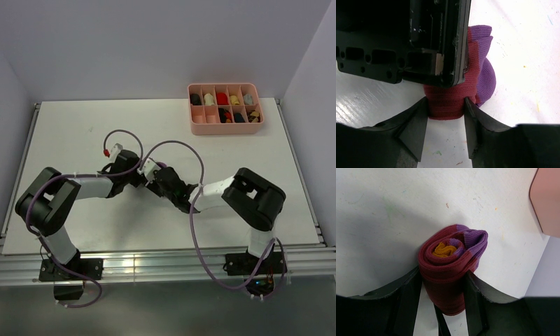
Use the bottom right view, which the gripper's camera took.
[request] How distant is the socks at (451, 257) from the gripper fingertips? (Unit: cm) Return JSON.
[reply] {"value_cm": 3.2}
